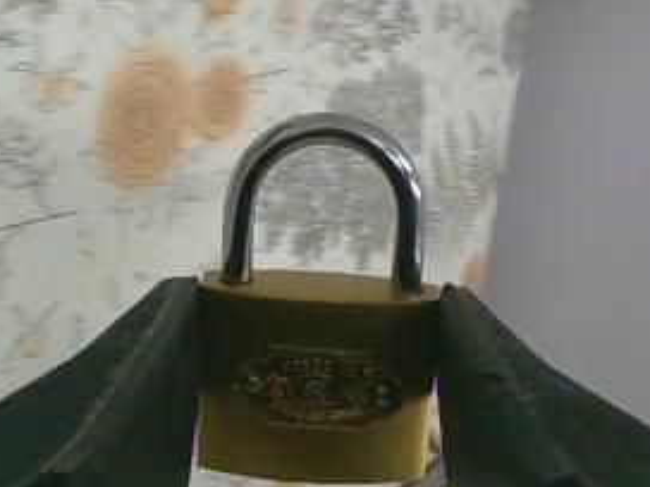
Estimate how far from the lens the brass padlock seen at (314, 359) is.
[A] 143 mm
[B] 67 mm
A
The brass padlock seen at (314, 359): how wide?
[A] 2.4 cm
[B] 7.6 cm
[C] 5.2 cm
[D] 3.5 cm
D
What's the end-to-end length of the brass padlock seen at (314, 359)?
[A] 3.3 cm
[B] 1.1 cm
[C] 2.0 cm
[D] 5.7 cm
D
